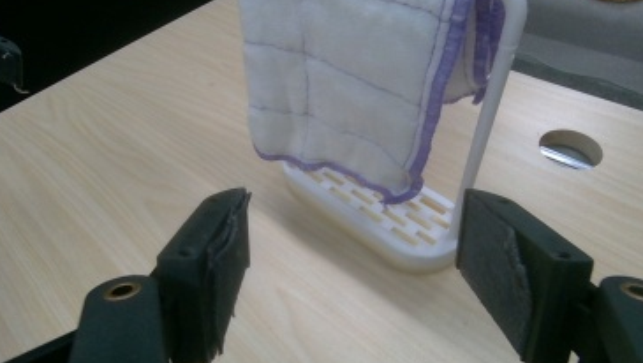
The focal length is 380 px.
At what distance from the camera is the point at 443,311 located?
255 mm

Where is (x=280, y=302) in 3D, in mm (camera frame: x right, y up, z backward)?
(-29, -86, -271)

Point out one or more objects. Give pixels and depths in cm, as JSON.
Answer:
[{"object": "cloth", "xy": [351, 74], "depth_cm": 20.4}]

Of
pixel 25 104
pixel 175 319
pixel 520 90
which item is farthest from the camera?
pixel 25 104

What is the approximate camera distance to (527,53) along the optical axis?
4.866 feet

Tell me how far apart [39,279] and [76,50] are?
0.867m

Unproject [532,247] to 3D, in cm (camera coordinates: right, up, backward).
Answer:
(4.1, -1.3, -7.4)

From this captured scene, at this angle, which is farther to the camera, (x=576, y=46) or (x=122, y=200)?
(x=576, y=46)

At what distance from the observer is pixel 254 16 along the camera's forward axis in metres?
0.217

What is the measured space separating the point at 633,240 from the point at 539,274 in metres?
0.273

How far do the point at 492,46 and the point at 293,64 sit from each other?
10.8 cm

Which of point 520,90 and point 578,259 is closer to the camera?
point 578,259

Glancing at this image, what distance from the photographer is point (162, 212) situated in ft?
1.104

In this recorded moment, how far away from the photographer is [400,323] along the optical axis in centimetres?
25.3

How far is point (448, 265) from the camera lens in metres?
0.271

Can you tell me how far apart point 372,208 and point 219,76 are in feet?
0.908

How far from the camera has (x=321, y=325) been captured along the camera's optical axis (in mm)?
257

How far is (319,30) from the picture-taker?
20.1cm
